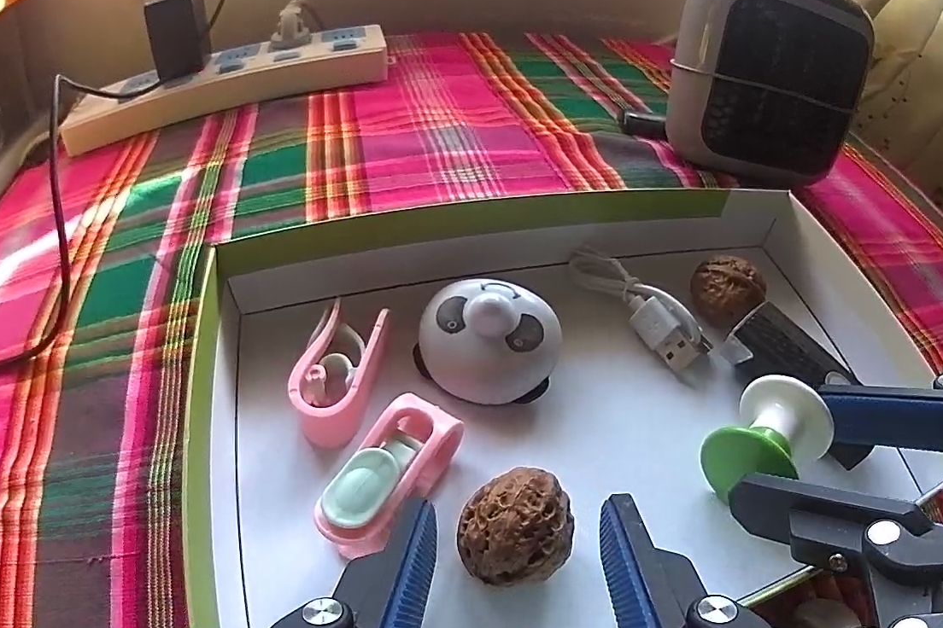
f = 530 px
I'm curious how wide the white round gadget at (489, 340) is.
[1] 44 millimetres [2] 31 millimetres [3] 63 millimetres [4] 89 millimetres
[1]
